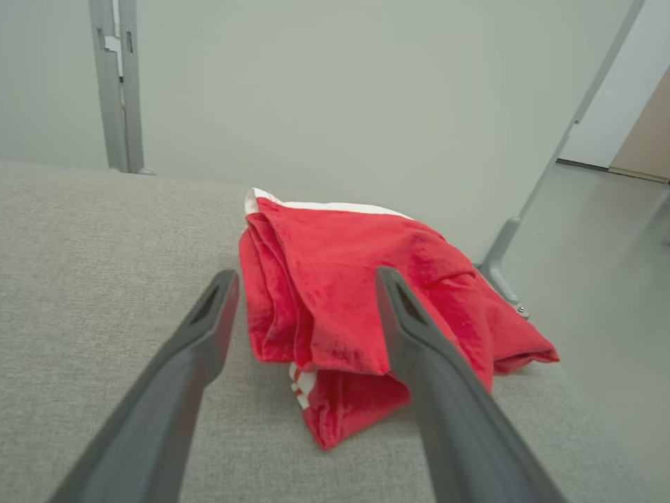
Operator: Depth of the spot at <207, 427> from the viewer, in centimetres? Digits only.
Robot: 17.9
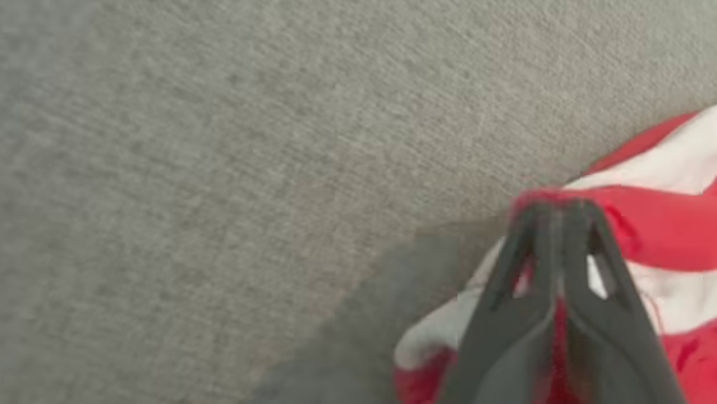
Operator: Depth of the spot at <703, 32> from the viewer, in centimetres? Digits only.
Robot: 20.8
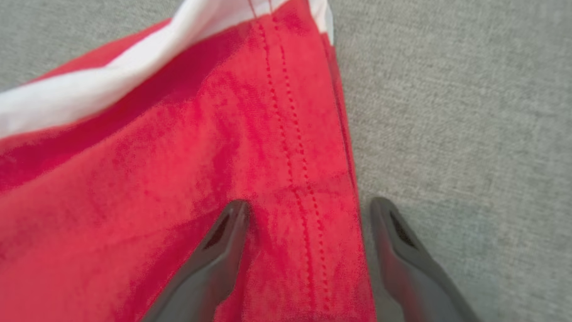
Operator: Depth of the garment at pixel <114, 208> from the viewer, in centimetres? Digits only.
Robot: 10.7
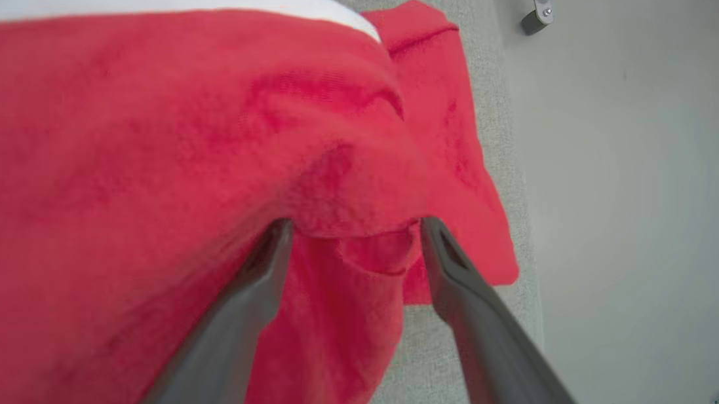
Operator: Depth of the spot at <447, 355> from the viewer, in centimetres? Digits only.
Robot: 17.6
